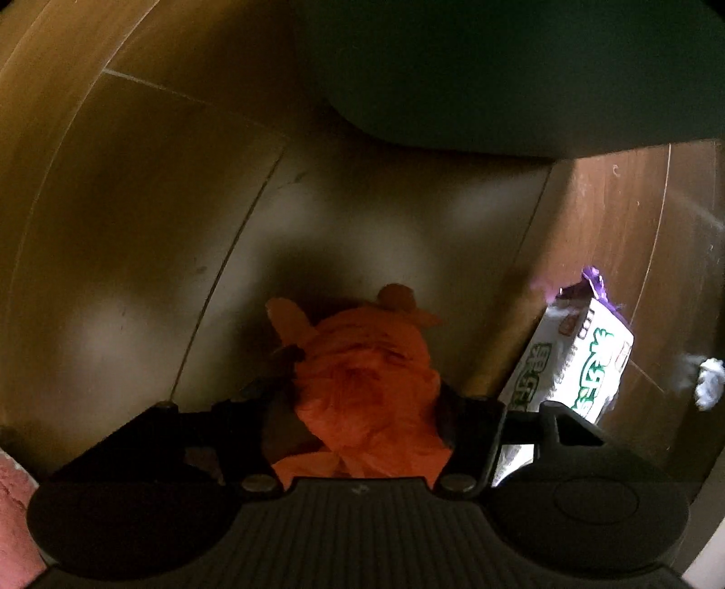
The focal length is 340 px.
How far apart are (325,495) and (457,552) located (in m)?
0.028

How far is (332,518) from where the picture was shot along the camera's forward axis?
5.1 centimetres

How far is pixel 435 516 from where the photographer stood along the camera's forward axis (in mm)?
52

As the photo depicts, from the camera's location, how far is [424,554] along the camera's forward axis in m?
0.044

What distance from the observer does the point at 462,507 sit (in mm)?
54

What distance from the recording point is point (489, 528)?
48 millimetres

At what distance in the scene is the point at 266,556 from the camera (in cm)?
4.2

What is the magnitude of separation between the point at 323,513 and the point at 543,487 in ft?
0.147

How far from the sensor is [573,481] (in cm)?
5.4

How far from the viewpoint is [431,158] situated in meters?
0.168

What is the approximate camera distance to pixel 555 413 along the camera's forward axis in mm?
83

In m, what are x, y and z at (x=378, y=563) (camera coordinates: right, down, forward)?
(0.003, 0.042, 0.042)

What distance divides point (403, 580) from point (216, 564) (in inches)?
1.19

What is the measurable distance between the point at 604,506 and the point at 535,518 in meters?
0.016

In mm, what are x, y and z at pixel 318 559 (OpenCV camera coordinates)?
(-7, 41, 42)

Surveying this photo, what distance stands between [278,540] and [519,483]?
0.161ft

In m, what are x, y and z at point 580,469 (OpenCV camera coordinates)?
(0.049, 0.037, 0.057)

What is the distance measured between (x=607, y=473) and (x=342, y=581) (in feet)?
0.198
